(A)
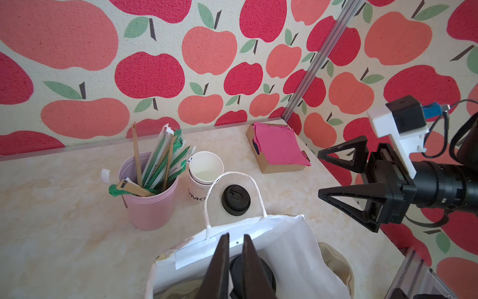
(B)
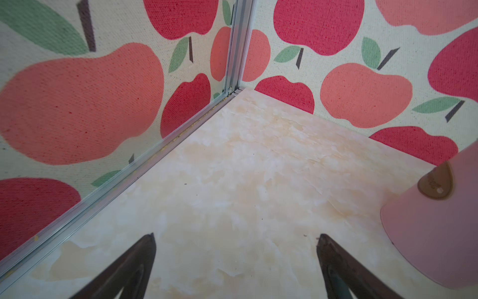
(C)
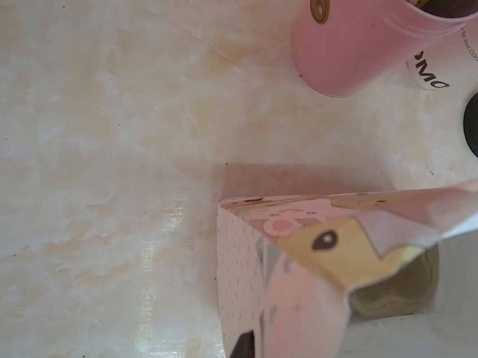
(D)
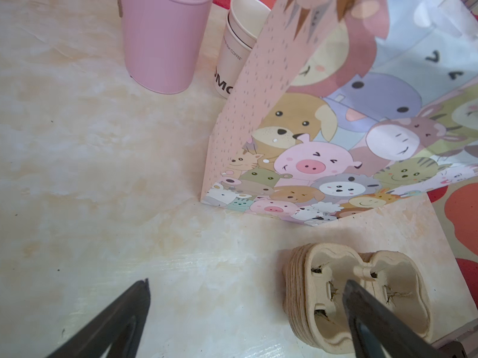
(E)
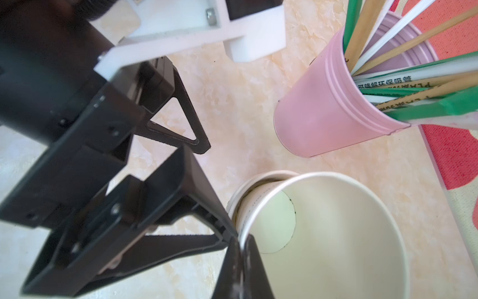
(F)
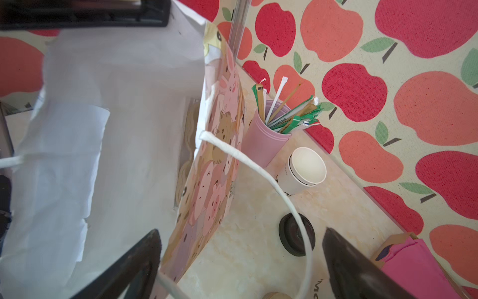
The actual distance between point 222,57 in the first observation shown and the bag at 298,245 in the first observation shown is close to 535 mm.
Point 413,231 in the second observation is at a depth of 211 mm.
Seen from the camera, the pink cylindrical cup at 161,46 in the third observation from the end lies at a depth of 259 mm.
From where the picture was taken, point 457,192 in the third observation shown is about 59 mm away.
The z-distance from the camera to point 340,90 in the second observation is 424 mm.
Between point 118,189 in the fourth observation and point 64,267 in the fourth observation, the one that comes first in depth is point 64,267 in the fourth observation.
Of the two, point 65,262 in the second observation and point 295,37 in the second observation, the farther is point 295,37 in the second observation.
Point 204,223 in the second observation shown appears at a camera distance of 200 mm.
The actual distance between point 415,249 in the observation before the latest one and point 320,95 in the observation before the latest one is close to 300 mm.
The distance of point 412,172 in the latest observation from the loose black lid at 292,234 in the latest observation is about 401 mm.
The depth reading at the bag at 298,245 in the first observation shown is 258 mm.
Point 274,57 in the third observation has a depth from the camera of 318 mm.
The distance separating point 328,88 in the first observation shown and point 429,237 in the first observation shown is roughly 630 mm.
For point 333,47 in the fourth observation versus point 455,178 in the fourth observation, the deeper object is point 455,178 in the fourth observation.
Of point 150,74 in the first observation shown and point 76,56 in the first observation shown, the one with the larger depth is point 150,74 in the first observation shown.
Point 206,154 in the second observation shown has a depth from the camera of 278 mm.
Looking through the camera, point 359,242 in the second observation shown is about 220 mm away.
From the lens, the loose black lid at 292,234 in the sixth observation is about 386 mm away.
